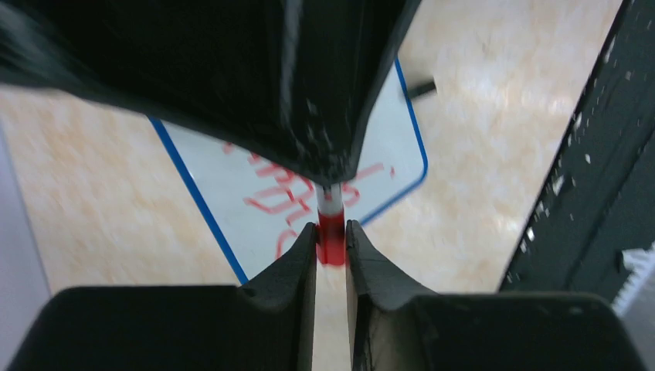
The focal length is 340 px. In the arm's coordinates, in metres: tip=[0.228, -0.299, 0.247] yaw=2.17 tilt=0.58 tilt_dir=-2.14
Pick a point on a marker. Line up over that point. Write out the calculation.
Marker: at (330, 249)
Spot straight below the gripper: (333, 228)
Gap right in the picture ≈ 0.001 m
Gap up in the picture ≈ -0.007 m
Picture right, in the arm's axes = (cos(yaw), sin(yaw)) = (cos(2.17), sin(2.17)) = (-0.564, 0.826)
Picture up, in the arm's axes = (-sin(yaw), cos(yaw)) = (-0.826, -0.564)
Move = gap right * picture right + gap up * picture up = 0.001 * (-0.564, 0.826) + (-0.007) * (-0.826, -0.564) = (0.005, 0.005) m
New position = tip + move = (0.228, -0.299) + (0.005, 0.005) = (0.233, -0.294) m
Length of the move = sqrt(0.005^2 + 0.005^2) = 0.007 m
Already lined up (within 0.02 m)? 0.007 < 0.02, so yes
